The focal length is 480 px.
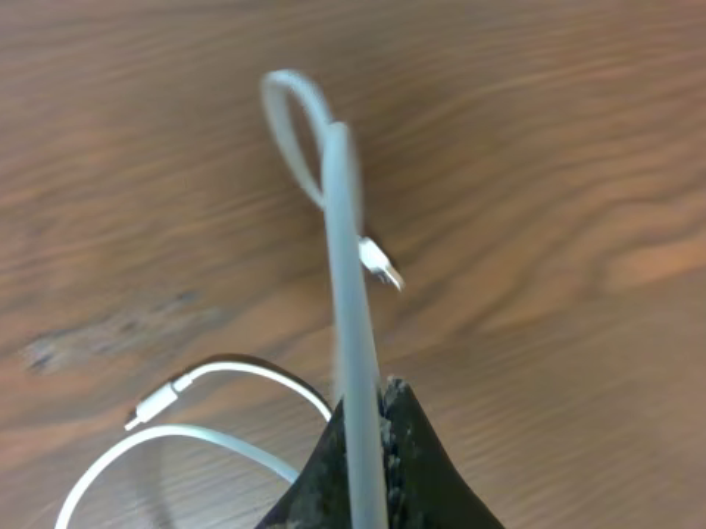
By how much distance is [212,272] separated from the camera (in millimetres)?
219

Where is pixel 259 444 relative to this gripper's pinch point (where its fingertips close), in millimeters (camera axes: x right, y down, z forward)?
(-43, 43, 112)

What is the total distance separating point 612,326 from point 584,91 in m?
0.127

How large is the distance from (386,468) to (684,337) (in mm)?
234

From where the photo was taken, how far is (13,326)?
0.207 metres

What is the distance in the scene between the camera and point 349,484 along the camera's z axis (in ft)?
0.203

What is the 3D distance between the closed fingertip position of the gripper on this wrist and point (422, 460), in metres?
0.030

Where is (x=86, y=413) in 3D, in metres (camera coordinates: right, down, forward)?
(-0.112, 0.063, 0.203)

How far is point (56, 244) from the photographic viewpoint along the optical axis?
215 millimetres

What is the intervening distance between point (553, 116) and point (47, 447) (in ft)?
0.932

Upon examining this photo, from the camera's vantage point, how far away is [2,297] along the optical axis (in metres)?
0.209

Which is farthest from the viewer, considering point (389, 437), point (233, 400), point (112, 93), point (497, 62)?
point (497, 62)

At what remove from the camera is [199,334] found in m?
0.213

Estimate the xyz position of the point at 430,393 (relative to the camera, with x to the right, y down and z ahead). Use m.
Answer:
(0.036, 0.059, 0.218)

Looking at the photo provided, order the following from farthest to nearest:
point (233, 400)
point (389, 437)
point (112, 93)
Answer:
point (112, 93) > point (233, 400) > point (389, 437)

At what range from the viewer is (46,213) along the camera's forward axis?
0.217 m

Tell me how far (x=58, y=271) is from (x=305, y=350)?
0.375 ft

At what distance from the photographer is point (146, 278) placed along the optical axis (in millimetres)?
216

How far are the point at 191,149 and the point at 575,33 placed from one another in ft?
0.711

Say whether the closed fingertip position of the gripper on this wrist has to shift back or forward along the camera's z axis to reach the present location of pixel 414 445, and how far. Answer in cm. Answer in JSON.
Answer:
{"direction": "back", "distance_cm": 2.3}

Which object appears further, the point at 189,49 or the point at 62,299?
the point at 189,49

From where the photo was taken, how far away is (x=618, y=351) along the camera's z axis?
0.753 feet

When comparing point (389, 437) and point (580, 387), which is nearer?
point (389, 437)

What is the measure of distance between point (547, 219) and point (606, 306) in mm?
52

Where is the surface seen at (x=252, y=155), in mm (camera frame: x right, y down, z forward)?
(-48, -53, 231)

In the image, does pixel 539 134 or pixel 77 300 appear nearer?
pixel 77 300

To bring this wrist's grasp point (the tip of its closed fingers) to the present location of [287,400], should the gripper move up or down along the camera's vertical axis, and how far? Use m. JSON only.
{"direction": "down", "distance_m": 0.026}
